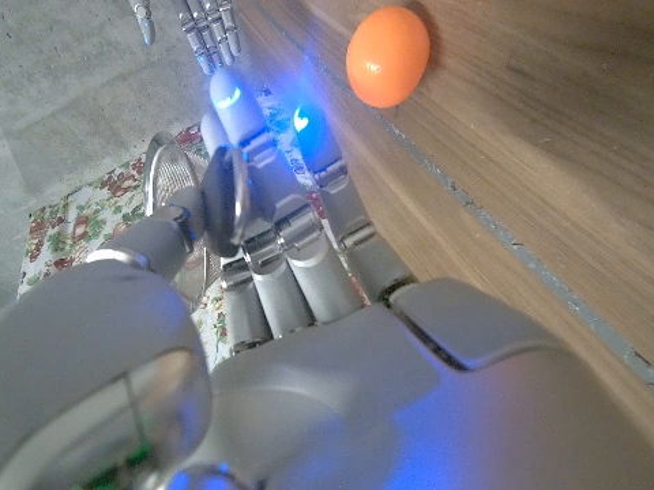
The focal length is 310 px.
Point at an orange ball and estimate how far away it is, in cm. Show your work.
Position in the image: (388, 55)
Endpoints: (346, 57), (428, 57)
Span in the image = 428 - 346 = 82 px
Physical span ~ 7.0 cm
Depth = focal length * physical span / span in the image = 310 * 7.0 / 82 = 26.5 cm
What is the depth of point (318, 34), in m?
0.481
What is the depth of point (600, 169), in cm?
19.7
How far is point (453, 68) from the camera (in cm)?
26.8
